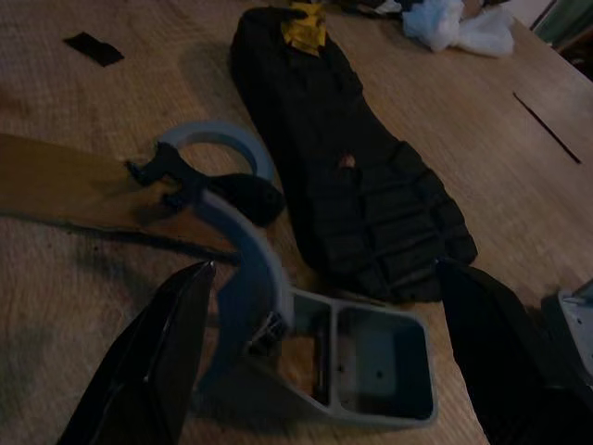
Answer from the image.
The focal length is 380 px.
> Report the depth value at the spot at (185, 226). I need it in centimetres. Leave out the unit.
17.7
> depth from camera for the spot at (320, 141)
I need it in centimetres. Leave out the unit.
21.2
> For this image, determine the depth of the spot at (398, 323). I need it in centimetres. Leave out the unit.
16.7
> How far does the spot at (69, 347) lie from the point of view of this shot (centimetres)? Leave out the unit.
14.1
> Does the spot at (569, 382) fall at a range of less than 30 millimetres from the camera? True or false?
false
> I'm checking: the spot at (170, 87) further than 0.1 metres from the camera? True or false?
true
